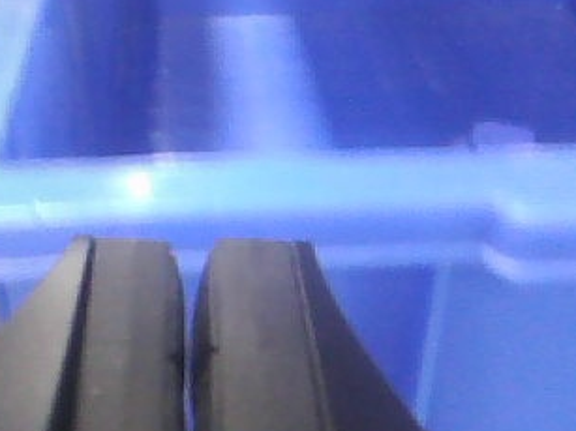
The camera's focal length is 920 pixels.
### Estimate the extra distance from the camera to pixel (537, 120) compared with pixel (2, 358). I need it in millimeters.
460 millimeters.

### Report the depth value at pixel (252, 418). I need it in millimeters.
86 millimeters.

### Give me the range from the camera to pixel (389, 304). I need it in millimeters.
211 millimeters.

